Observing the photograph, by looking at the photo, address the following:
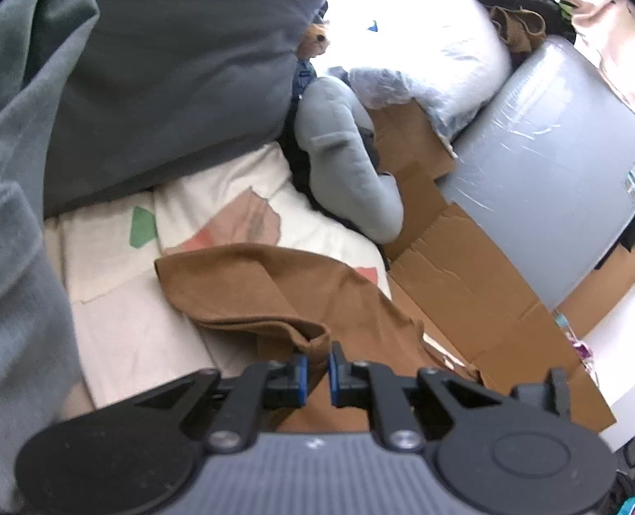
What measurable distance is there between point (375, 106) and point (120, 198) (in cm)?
47.9

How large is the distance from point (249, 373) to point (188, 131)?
0.249 m

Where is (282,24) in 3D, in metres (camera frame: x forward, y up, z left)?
(0.275, 0.269, 0.039)

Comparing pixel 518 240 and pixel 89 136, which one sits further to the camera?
pixel 518 240

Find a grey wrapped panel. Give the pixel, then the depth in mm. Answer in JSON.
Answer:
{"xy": [559, 159], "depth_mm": 471}

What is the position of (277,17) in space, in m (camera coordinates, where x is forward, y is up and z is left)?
(0.258, 0.265, 0.043)

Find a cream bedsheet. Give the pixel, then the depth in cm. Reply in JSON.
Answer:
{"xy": [123, 316], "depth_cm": 18.6}

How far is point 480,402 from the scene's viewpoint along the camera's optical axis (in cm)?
7.1

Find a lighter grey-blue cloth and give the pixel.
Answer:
[15,250]

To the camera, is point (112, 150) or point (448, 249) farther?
point (448, 249)

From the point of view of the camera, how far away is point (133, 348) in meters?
0.173

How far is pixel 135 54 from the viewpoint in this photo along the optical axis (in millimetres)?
164

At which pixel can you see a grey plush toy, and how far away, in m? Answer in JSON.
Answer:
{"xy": [343, 159], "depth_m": 0.366}

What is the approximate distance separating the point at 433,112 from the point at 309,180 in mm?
292

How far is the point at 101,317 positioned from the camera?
17.2 cm

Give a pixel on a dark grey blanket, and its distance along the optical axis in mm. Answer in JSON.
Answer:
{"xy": [173, 80], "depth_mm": 210}

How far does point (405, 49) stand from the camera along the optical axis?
1.636ft

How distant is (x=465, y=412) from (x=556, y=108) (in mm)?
705

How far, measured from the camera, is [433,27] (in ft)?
1.530

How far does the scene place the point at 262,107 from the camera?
1.027ft

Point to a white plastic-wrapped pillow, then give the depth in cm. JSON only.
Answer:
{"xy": [426, 59], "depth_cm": 47.1}

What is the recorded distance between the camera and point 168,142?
0.807 feet

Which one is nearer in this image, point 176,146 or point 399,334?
point 176,146
